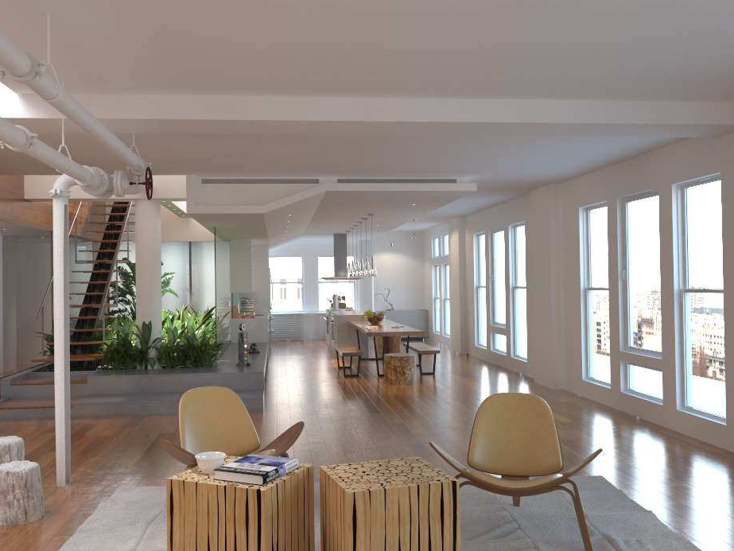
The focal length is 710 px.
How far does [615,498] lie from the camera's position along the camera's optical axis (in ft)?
15.3

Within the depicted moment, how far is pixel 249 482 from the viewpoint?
3288 mm

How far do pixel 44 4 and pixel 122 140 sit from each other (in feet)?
9.13

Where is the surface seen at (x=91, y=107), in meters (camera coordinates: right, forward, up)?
(-1.93, 4.89, 1.17)

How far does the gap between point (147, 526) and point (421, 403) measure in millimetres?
4641

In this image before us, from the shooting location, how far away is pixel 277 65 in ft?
14.2

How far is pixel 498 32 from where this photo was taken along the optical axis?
385 cm

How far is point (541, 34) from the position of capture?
3.89 meters

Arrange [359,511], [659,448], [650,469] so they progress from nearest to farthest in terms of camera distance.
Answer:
1. [359,511]
2. [650,469]
3. [659,448]

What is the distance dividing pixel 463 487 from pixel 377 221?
8009 mm

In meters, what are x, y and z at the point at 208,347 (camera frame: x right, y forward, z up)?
(-2.10, 9.30, -0.96)

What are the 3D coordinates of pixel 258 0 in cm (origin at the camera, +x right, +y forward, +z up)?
(-52, 333, 131)

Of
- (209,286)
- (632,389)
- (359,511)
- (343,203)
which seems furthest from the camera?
(209,286)

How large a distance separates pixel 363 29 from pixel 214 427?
9.01 feet

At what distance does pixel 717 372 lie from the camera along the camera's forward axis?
6.21m

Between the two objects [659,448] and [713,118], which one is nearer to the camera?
[713,118]

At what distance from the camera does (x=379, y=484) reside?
326 cm

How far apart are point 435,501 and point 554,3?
2.45 m

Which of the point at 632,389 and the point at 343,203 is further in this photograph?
the point at 343,203

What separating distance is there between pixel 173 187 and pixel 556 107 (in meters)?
5.46

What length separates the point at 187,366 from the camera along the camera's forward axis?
8973 mm

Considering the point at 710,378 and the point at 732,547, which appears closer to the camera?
the point at 732,547

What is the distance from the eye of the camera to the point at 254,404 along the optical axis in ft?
26.3
